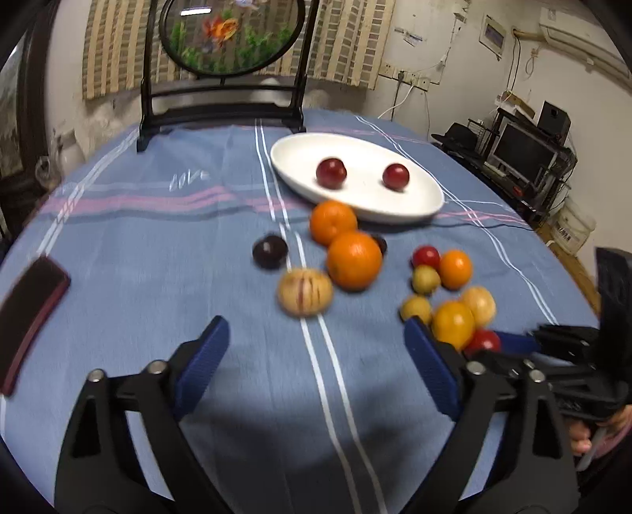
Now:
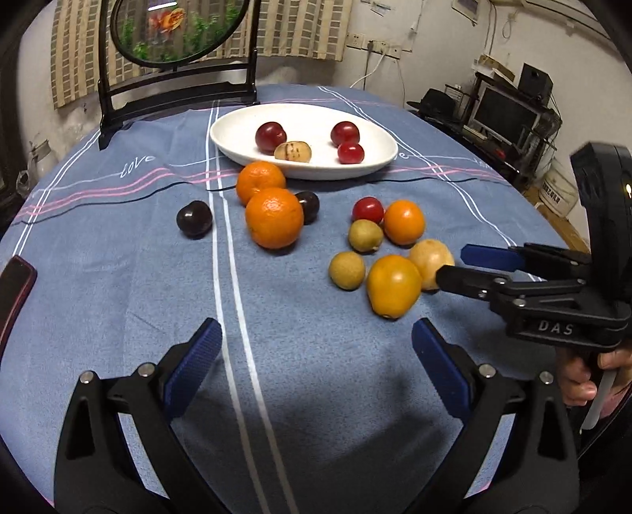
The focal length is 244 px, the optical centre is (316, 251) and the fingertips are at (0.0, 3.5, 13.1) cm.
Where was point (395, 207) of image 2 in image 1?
[451, 256]
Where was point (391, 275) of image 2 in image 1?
[454, 318]
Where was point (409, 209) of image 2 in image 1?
[460, 259]
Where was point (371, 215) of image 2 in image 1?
[430, 262]
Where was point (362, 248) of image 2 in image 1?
[423, 291]
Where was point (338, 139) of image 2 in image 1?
[390, 181]
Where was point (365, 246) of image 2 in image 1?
[427, 290]
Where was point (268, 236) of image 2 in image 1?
[353, 278]
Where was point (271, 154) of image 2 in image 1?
[334, 191]
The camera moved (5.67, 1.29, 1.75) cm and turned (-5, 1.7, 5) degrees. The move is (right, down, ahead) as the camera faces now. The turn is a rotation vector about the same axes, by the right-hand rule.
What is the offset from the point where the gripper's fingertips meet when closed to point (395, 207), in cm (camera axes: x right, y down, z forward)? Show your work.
In image 1: (451, 256)
Lens distortion: too large to triangulate
Depth ≈ 19.6 cm
Right of the camera ≈ 6.7 cm
Down from the camera ≈ -3.7 cm
From the fingertips = (right, down, depth) - fingertips = (6.7, -3.7, 19.6) - (0.0, 3.5, 13.1) = (6.7, -7.2, 6.5) cm
Between the fingers? no
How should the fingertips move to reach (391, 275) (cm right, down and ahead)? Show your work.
In image 1: (454, 318)
Lens distortion: too large to triangulate
Depth ≈ 14.4 cm
Right of the camera ≈ 4.6 cm
Down from the camera ≈ 1.5 cm
From the fingertips = (right, down, depth) - fingertips = (4.6, 1.5, 14.4) - (0.0, 3.5, 13.1) = (4.6, -2.0, 1.3) cm
Between the fingers? no
